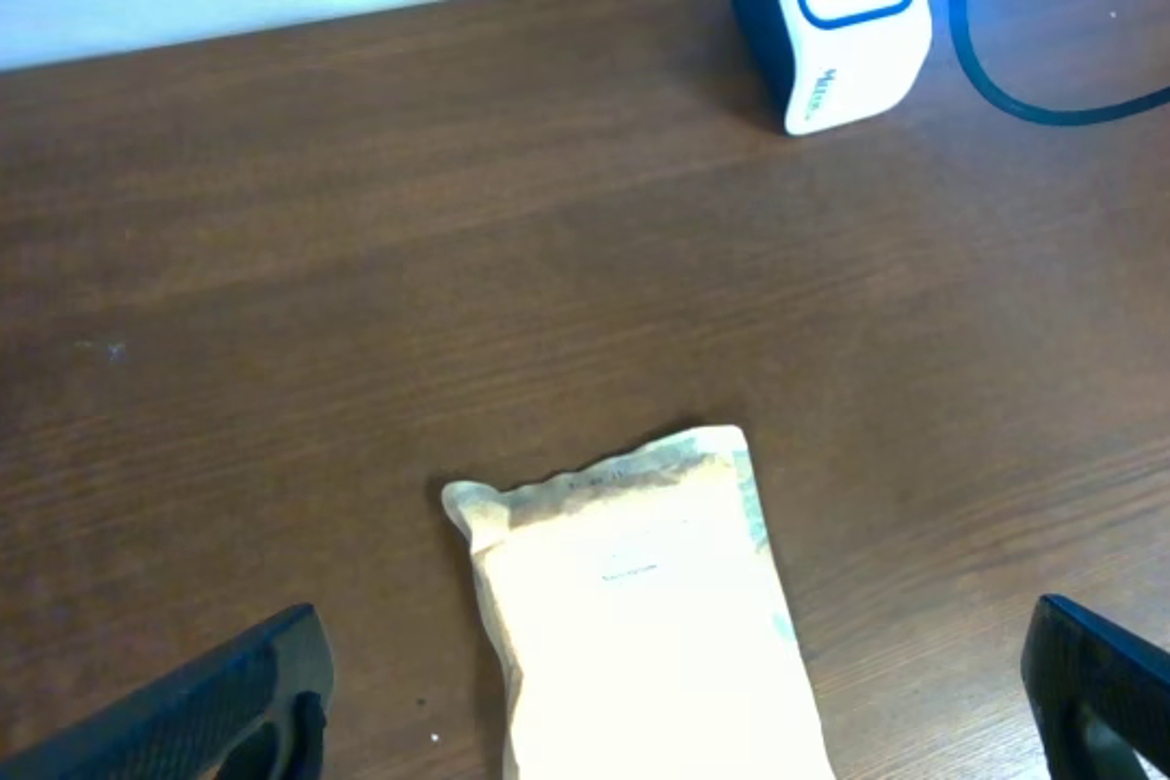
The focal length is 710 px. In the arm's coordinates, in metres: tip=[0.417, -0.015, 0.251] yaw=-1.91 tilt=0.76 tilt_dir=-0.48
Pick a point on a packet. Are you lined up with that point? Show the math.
Packet: at (629, 588)
Spot straight below the gripper: (609, 613)
Offset right in the picture ≈ 0.009 m
Offset up in the picture ≈ 0.012 m
Picture right, in the arm's axes = (cos(yaw), sin(yaw)) = (cos(-1.91), sin(-1.91)) = (-0.333, -0.943)
Picture up, in the arm's axes = (-sin(yaw), cos(yaw)) = (0.943, -0.333)
Move = offset right × picture right + offset up × picture up = 0.009 × (-0.333, -0.943) + 0.012 × (0.943, -0.333) = (0.008, -0.012) m
Target = tip + move = (0.417, -0.015) + (0.008, -0.012) = (0.425, -0.027) m
Length of the move = √(0.008² + (-0.012)²) = 0.014 m
Lined up (within 0.02 m)? 0.014 < 0.02, so yes
